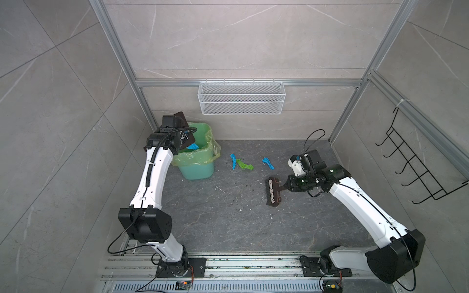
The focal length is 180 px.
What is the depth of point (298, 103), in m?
1.050
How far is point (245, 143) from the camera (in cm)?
121.9
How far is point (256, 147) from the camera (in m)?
1.199
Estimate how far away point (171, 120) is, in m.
0.594
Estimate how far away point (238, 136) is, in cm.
123.4
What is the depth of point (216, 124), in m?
1.193
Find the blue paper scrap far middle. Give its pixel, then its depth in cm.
(266, 160), 110.7 cm
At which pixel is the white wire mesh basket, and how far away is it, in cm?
(214, 98), 91.3 cm
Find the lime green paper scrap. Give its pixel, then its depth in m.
(248, 166), 1.069 m
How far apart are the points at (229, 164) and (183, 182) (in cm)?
29.3
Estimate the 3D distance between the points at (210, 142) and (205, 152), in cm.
5.7
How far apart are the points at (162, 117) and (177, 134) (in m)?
0.075
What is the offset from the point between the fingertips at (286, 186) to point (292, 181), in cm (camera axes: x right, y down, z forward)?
-0.6, -3.5, -10.3
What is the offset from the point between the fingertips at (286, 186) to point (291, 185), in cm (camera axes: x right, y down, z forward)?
-1.2, -2.2, -10.7
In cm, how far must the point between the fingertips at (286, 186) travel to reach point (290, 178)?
11.2
